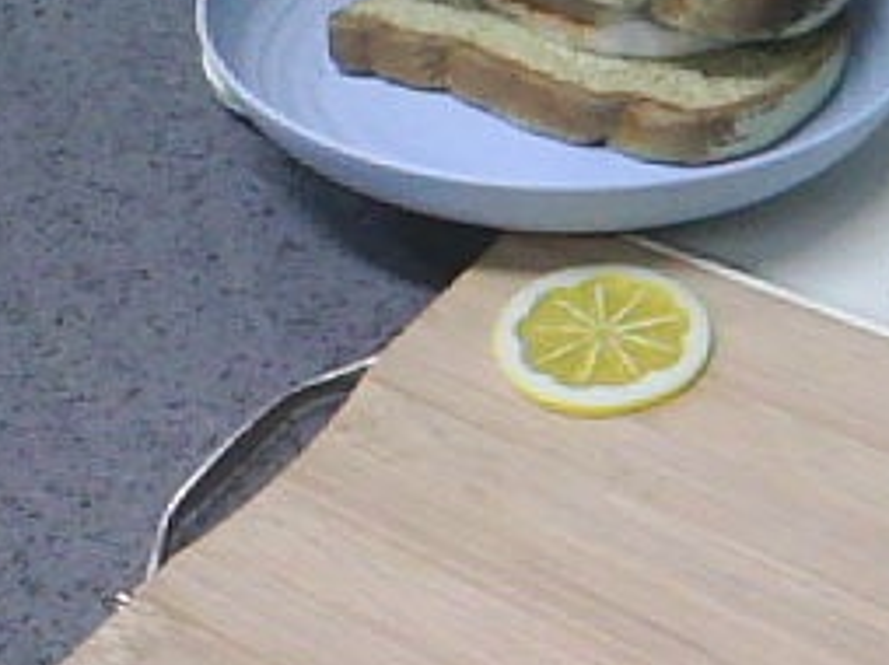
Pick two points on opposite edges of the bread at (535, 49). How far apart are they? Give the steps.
Physical span ~ 15.2 cm
Edge pixels: (339, 12), (820, 103)
Apparent span = sqrt((820 - 339)**2 + (103 - 12)**2) = 490 px
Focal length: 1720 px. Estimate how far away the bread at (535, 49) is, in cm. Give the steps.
Distance from the camera = focal length * physical span / apparent span = 1720 * 15.2 / 490 = 53.4 cm
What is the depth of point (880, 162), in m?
0.537
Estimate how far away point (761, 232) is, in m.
0.516
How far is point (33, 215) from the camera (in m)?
0.540
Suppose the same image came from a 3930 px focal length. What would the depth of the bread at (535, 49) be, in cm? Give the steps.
Distance from the camera = focal length * physical span / apparent span = 3930 * 15.2 / 490 = 121.9 cm
